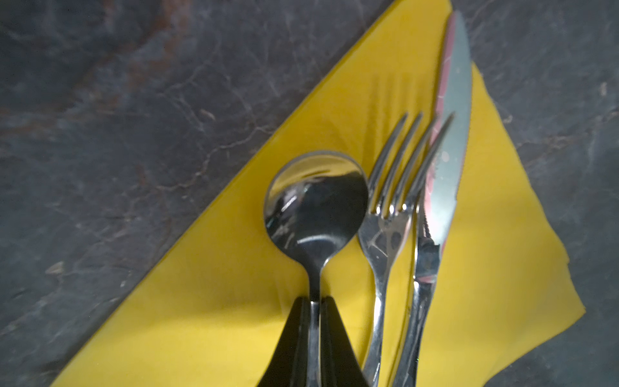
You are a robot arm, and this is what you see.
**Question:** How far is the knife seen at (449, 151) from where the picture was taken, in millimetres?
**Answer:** Approx. 78 mm

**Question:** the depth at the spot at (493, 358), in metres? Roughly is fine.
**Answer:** Approx. 0.13 m

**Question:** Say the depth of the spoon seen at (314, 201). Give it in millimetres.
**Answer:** Approx. 74 mm

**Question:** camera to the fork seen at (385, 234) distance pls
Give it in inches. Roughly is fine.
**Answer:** Approx. 3 in

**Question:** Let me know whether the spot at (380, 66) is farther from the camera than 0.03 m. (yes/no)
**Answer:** Yes

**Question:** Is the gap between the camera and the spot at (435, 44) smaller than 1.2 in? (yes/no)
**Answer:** No

